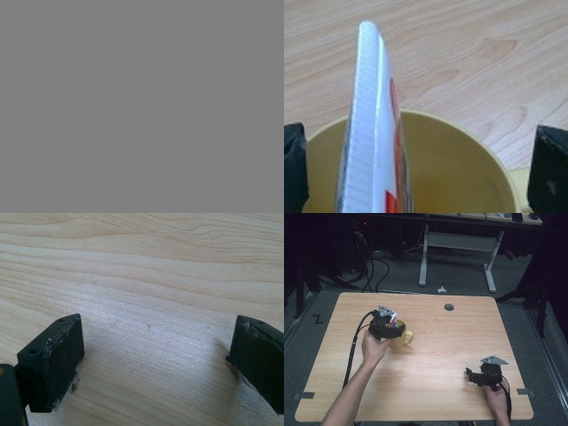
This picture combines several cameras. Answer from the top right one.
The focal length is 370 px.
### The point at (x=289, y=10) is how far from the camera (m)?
The camera is 0.341 metres from the point at (x=289, y=10).

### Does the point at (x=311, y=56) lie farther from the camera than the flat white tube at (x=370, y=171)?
yep

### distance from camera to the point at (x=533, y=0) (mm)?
Around 386 millimetres.

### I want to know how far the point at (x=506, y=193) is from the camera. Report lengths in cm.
About 13.5 centimetres.

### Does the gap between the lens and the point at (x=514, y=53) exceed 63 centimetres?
nope

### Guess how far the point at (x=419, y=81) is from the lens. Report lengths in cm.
The camera is 30.0 centimetres from the point at (x=419, y=81).

